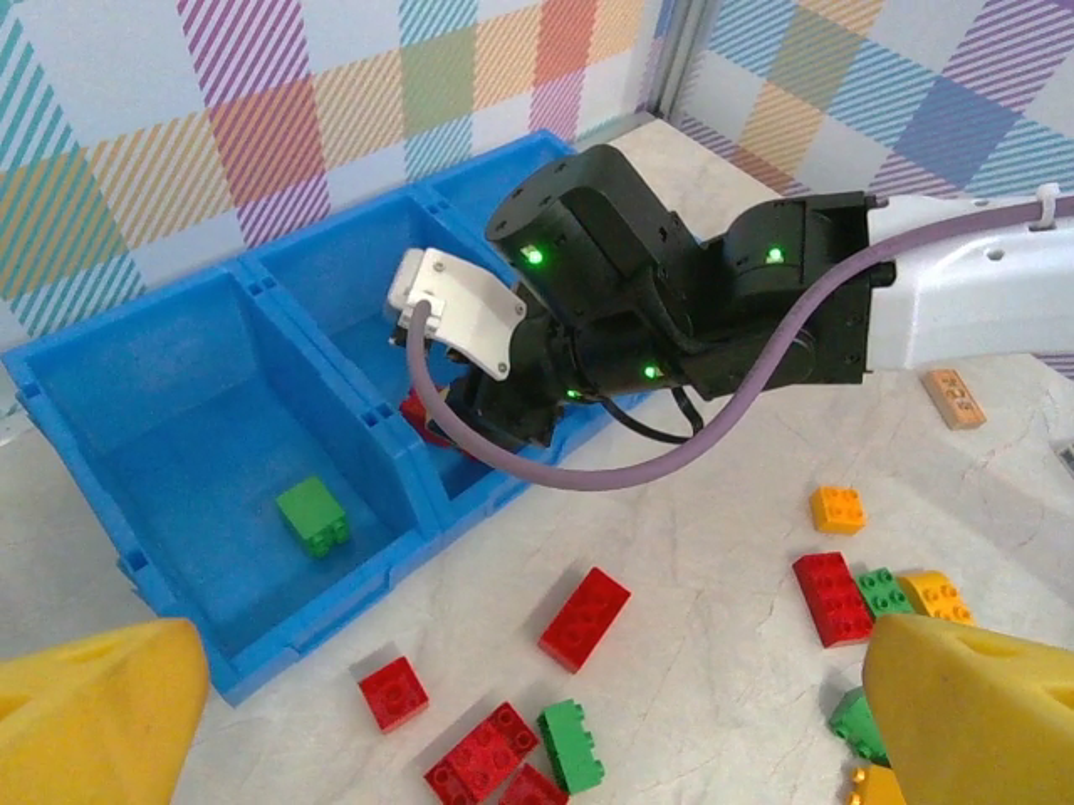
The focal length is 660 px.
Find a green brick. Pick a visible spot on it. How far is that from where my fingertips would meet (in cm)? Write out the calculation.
Where the fingertips would meet: pixel (533, 653), depth ≈ 9.3 cm
Green brick: pixel (312, 514), depth ≈ 44.0 cm
Ahead = object depth − fingertip depth = 44.0 − 9.3 = 34.7 cm
Right of the fingertips ≈ -14.4 cm
Down from the fingertips ≈ 3.8 cm
Distance = √(ahead² + right² + down²) = √(34.7² + (-14.4)² + 3.8²) = 37.8 cm
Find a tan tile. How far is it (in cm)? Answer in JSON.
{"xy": [954, 394], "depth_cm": 61.0}
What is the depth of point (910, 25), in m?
0.669
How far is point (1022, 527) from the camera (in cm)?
55.0
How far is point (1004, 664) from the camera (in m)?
0.073
